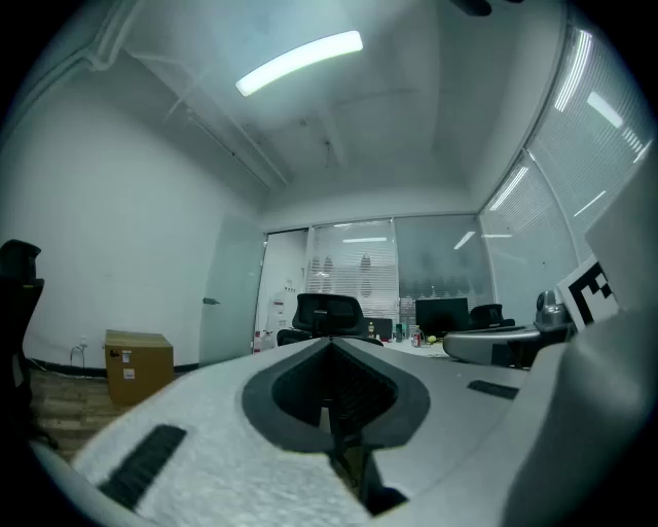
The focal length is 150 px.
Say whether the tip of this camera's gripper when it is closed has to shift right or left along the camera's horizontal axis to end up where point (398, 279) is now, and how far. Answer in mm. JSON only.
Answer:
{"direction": "right", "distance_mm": 879}

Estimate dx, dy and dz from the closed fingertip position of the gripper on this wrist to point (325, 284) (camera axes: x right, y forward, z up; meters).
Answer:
(-0.067, 2.128, -0.271)

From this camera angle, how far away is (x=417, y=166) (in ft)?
7.095

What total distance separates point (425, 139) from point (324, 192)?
2007 mm

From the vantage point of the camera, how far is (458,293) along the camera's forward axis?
1.591 m

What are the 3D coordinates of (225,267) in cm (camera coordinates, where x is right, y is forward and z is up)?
(-157.6, 210.7, -7.2)

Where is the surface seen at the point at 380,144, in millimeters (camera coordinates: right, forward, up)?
(886, 2229, 2030)

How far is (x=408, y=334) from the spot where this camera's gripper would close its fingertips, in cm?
195.7

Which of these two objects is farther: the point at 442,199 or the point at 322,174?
the point at 322,174

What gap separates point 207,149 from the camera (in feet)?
5.561

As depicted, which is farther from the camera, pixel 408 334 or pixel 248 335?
pixel 248 335

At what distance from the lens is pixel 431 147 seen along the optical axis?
6.807ft

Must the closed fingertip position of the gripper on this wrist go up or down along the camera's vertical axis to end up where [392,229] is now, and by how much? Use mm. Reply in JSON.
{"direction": "up", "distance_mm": 526}

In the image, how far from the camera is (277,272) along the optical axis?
8.690ft

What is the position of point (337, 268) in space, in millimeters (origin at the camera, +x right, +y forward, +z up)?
(120, 2238, -84)

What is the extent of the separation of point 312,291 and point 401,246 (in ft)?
4.673

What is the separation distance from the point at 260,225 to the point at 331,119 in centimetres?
220.7

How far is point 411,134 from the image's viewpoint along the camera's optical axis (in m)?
1.936

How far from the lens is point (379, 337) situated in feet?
5.542

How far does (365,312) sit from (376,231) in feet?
3.762

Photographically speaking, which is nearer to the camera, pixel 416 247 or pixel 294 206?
pixel 416 247

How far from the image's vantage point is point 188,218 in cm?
159.1

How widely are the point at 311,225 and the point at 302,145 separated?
4.775 ft

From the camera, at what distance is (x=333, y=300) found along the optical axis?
0.643 metres

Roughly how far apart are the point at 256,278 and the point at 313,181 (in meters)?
2.105
